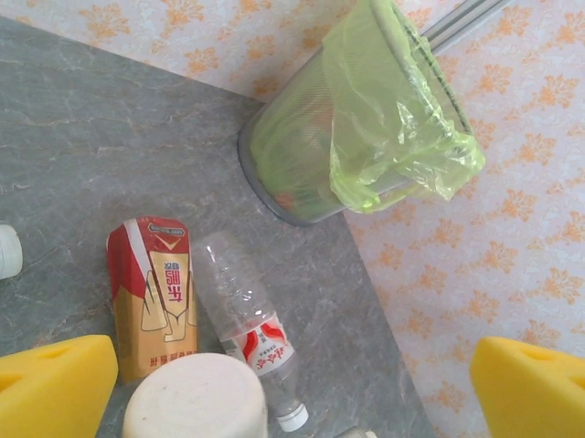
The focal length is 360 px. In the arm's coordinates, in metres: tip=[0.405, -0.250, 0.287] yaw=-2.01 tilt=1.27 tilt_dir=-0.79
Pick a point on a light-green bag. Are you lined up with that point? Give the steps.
Light-green bag: pixel (356, 119)
Going straight down, the gripper lands: below the image
Offset right in the image: about 0.176 m
Offset up in the image: about 0.325 m
Image right, in the arm's axes = (cos(yaw), sin(yaw)) = (cos(-2.01), sin(-2.01)) = (-0.425, -0.905)
Image up, in the arm's axes = (-sin(yaw), cos(yaw)) = (0.905, -0.425)
Move = offset right * image right + offset up * image up = 0.176 * (-0.425, -0.905) + 0.325 * (0.905, -0.425) = (0.219, -0.297) m
Goal = tip + move = (0.405, -0.250) + (0.219, -0.297) = (0.624, -0.547) m
Length of the move = sqrt(0.219^2 + (-0.297)^2) = 0.369 m
Lined up (within 0.02 m)? 0.369 >= 0.02, so no
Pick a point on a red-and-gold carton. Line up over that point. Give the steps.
Red-and-gold carton: pixel (151, 306)
Going straight down, the gripper lands: below the image
Offset right in the image: about 0.052 m
Offset up in the image: about 0.095 m
Image right, in the arm's axes = (cos(yaw), sin(yaw)) = (cos(-2.01), sin(-2.01)) = (-0.425, -0.905)
Image up, in the arm's axes = (-sin(yaw), cos(yaw)) = (0.905, -0.425)
Move = offset right * image right + offset up * image up = 0.052 * (-0.425, -0.905) + 0.095 * (0.905, -0.425) = (0.064, -0.087) m
Goal = tip + move = (0.405, -0.250) + (0.064, -0.087) = (0.469, -0.337) m
Length of the move = sqrt(0.064^2 + (-0.087)^2) = 0.108 m
Lined up before the move (within 0.02 m)? 0.108 >= 0.02, so no
